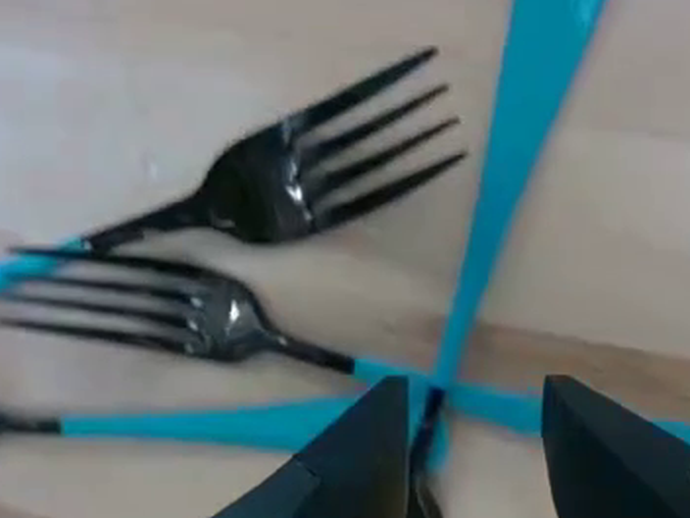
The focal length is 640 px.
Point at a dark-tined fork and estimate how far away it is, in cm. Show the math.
Pixel: (265, 199)
Edge pixels: (252, 133), (302, 235)
Span in the image = √((302 − 252)² + (235 − 133)²) = 114 px
Physical span ≈ 2.6 cm
Distance from the camera = focal length × physical span / span in the image = 640 × 2.6 / 114 = 14.6 cm
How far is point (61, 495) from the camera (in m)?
0.171
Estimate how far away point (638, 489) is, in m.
0.072
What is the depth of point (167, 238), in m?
0.155
